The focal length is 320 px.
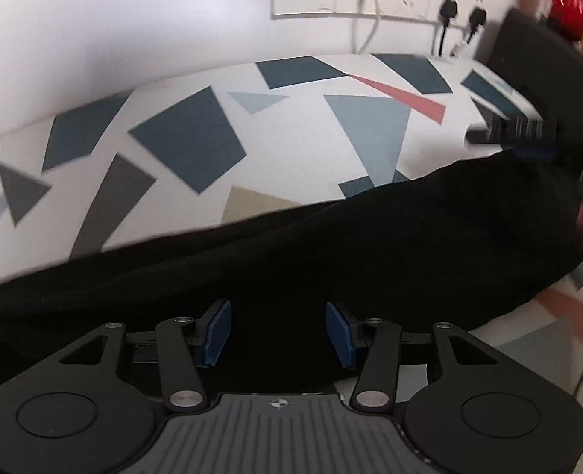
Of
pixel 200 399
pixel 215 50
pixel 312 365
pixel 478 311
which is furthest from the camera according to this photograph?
pixel 215 50

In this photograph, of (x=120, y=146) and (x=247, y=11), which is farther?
(x=247, y=11)

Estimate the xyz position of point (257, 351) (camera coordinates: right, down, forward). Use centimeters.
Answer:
(-1.8, 6.1, 16.2)

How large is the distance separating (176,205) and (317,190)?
0.110 m

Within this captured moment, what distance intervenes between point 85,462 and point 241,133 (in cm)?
28.4

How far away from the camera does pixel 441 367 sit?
0.234ft

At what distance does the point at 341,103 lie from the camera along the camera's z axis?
1.064ft

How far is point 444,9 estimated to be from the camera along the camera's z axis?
1.229 feet

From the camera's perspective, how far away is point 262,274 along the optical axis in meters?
0.174

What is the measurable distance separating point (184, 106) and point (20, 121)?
24.4cm

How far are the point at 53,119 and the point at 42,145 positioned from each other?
0.176 ft

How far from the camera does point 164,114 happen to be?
0.298 meters

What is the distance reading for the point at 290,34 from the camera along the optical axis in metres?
0.363

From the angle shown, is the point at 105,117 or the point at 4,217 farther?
the point at 105,117

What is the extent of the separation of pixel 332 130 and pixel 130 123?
0.209 metres

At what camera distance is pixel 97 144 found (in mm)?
270

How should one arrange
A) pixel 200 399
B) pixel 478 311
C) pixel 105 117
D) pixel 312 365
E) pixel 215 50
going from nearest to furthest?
pixel 200 399 < pixel 312 365 < pixel 478 311 < pixel 105 117 < pixel 215 50

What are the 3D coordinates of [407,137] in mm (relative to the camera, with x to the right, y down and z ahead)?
(119, -100, 301)

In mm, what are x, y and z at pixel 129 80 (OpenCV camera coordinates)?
(-201, -194, 327)

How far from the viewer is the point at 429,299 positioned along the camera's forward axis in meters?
0.180

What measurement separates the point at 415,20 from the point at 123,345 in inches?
21.59

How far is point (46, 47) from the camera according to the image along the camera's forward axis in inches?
9.43

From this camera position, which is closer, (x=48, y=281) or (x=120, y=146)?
(x=48, y=281)
